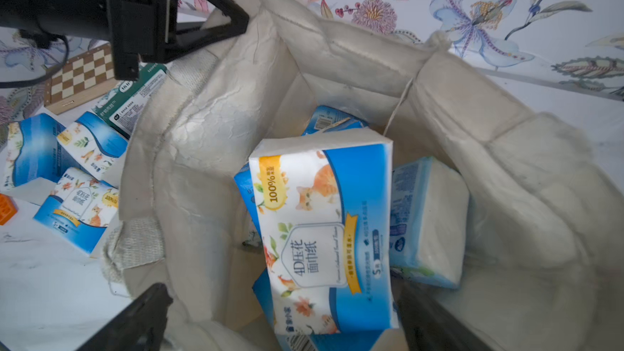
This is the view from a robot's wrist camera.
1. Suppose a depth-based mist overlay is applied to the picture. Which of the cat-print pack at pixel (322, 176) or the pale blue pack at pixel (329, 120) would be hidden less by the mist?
the cat-print pack
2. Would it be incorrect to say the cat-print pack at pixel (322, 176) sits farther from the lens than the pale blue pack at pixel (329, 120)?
yes
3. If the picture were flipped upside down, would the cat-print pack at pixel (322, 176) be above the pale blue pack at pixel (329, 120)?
yes
